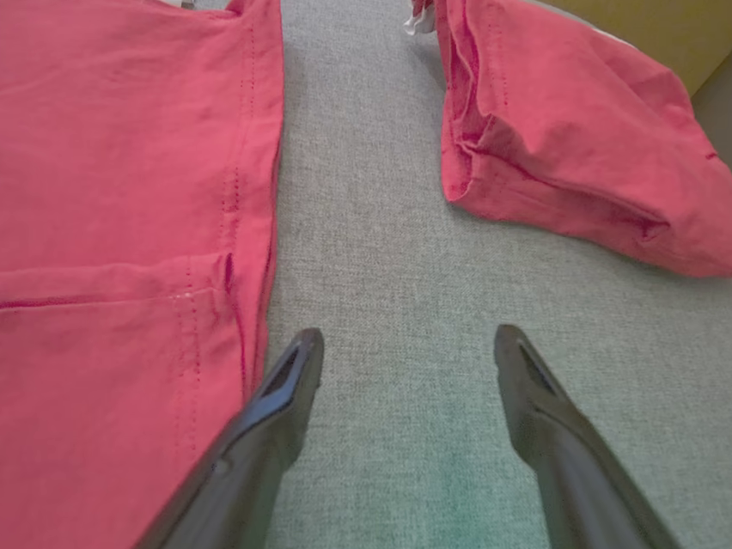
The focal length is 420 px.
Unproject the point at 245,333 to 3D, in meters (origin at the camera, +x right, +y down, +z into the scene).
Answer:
(-0.036, 0.018, 0.128)

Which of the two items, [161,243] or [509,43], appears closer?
[161,243]

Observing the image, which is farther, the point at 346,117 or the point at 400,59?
the point at 400,59

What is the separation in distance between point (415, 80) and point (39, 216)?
0.564 ft

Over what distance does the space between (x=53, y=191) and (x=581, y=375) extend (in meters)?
0.194

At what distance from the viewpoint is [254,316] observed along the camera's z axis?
0.429ft

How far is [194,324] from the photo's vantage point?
13.3 centimetres

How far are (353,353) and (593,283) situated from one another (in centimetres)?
10.9

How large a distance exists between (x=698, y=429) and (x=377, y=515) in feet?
0.430

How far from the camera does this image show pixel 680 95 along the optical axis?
0.226m

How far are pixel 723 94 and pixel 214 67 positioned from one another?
0.629 m

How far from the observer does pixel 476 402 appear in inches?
5.41

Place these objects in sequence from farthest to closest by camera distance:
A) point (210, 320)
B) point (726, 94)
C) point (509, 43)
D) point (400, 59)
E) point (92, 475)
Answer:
point (726, 94)
point (400, 59)
point (509, 43)
point (210, 320)
point (92, 475)

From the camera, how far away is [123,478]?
0.110 m

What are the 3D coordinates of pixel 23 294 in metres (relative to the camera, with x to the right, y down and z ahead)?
(-0.100, 0.006, 0.129)

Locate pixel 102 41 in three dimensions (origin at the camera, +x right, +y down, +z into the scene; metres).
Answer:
(-0.111, -0.098, 0.190)

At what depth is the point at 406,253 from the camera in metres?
0.161

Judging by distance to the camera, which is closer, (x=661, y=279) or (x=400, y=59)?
(x=661, y=279)

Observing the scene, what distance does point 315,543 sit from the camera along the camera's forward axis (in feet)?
0.366

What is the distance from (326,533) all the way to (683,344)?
6.40 inches

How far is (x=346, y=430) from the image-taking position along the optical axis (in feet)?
0.415

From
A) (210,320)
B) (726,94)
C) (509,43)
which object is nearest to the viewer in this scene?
(210,320)

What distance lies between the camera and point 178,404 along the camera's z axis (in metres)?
0.121
